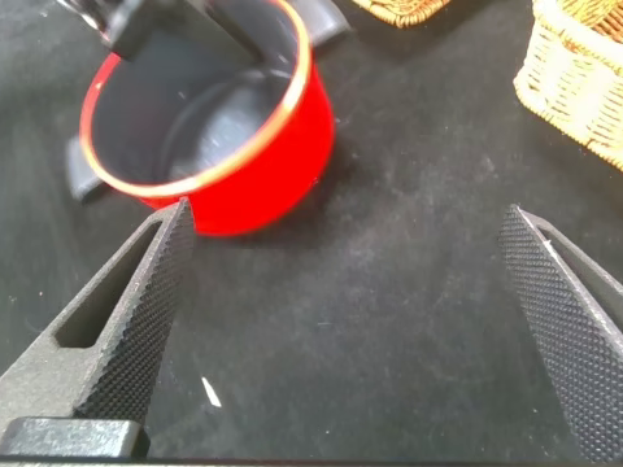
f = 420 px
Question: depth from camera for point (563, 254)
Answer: 0.110 metres

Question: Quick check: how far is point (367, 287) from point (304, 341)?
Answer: 0.050 metres

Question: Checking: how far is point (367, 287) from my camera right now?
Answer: 0.254 metres

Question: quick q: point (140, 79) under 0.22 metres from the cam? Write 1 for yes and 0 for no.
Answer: 0

